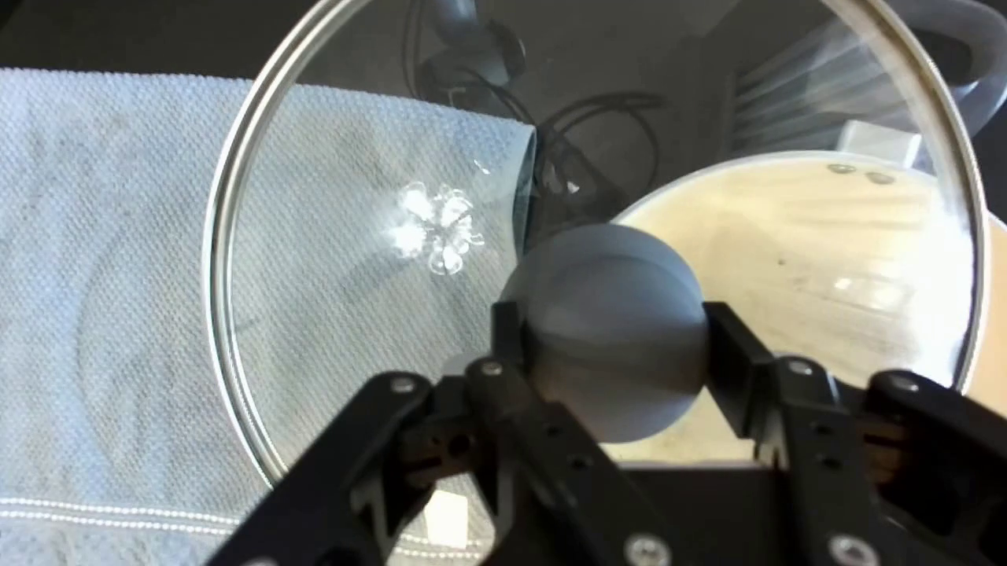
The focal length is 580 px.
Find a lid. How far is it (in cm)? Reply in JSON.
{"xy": [459, 126], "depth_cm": 33.6}
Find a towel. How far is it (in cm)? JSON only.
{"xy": [130, 484], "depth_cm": 37.1}
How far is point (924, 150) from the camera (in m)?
0.19
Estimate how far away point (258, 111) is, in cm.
19.1
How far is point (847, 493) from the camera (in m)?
0.08
